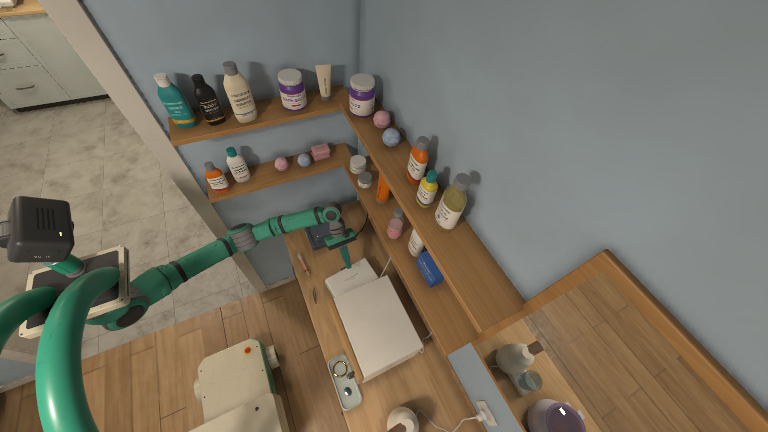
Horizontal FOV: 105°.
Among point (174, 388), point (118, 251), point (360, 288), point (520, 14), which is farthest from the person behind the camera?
point (174, 388)

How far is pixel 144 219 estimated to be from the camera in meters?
2.486

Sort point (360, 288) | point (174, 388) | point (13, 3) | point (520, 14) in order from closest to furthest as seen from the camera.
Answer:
point (520, 14)
point (360, 288)
point (174, 388)
point (13, 3)

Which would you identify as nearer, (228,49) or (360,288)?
(228,49)

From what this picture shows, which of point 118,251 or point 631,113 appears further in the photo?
point 118,251

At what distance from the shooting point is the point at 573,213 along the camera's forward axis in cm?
50.8

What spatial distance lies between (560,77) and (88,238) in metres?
3.257

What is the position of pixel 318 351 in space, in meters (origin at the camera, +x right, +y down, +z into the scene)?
(-0.451, 0.932, 2.032)

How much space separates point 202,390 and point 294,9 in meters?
1.940

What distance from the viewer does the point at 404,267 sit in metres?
1.044

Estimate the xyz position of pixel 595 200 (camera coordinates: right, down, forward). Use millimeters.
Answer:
(334, -24, 466)

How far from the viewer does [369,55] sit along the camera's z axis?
1.034 meters

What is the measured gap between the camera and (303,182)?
1.513 m

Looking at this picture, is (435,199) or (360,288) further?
(360,288)

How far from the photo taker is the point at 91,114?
3.127 meters

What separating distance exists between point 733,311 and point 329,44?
1.157m

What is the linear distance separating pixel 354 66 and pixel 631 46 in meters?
0.953

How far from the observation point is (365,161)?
124.5cm

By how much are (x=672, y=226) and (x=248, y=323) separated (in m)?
2.296

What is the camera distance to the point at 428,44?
719 millimetres

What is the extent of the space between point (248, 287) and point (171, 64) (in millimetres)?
1733

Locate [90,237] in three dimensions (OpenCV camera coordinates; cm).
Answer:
(-233.9, 17.1, 235.5)

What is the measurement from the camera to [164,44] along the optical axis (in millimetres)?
830
